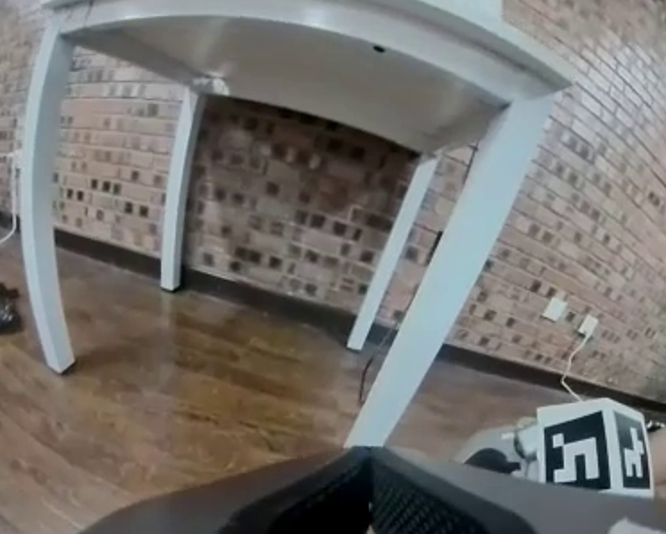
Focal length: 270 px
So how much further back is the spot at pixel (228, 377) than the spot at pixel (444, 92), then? 32.1 cm
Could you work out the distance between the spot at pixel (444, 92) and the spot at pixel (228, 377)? 73.7 cm
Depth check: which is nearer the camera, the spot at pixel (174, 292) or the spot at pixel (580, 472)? The spot at pixel (580, 472)
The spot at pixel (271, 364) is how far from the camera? 73.6 cm
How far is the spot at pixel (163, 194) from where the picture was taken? 91.0 cm
